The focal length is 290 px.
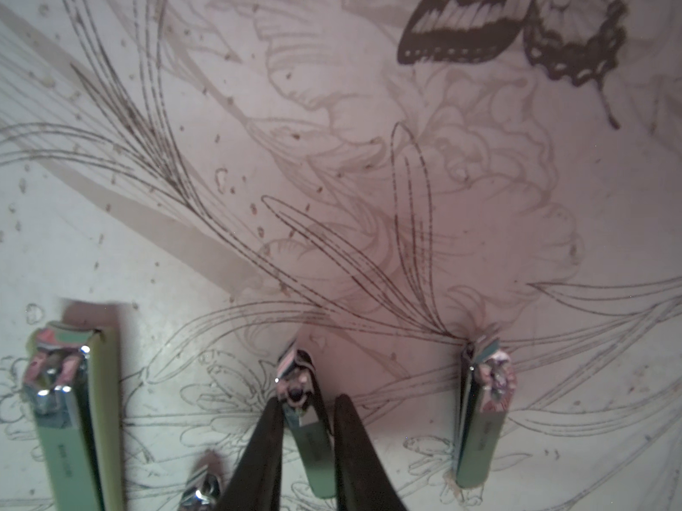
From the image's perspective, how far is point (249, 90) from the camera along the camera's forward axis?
0.08 metres

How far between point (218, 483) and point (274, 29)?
0.444 ft

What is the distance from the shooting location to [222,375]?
0.302ft

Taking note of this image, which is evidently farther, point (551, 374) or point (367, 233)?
point (551, 374)

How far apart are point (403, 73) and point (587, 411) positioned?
0.421 ft

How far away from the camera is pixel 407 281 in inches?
3.74

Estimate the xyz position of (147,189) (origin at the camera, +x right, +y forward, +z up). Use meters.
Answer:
(-0.056, 0.077, 0.018)

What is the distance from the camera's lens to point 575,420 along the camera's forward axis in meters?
0.12

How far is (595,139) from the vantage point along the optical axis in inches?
3.72

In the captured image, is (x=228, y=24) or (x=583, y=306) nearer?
(x=228, y=24)

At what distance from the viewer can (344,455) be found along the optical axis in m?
0.07

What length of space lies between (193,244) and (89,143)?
1.47 inches

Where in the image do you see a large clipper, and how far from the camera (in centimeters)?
(75, 421), 7.4 centimeters

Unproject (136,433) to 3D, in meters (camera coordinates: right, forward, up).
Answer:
(-0.070, 0.092, -0.057)

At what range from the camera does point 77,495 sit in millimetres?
83

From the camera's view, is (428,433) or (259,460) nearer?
(259,460)

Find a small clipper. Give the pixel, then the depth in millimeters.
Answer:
(308, 443), 92 millimeters

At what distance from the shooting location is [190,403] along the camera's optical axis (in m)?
0.09
